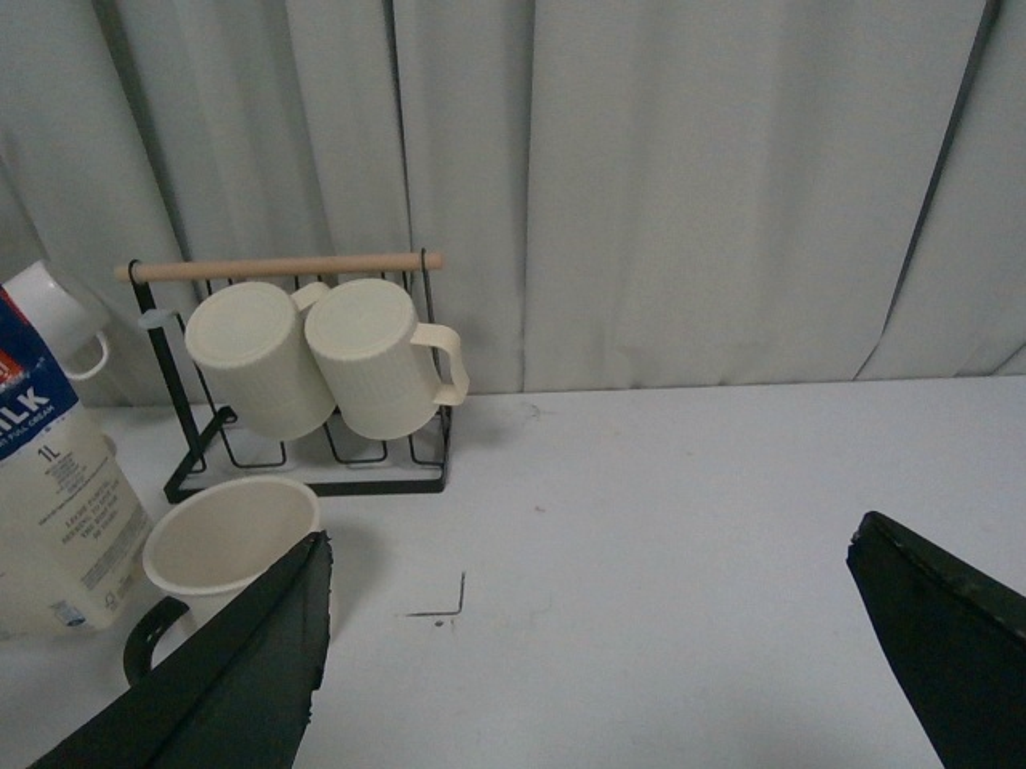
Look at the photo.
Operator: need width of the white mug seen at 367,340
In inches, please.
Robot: Approximately 3.5 inches.
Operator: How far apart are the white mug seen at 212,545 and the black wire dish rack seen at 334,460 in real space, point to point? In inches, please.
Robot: They're about 6.5 inches apart.
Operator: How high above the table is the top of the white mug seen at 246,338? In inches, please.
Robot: It reaches 6.7 inches.
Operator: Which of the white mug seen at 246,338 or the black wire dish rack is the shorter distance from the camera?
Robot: The nearer one is the white mug.
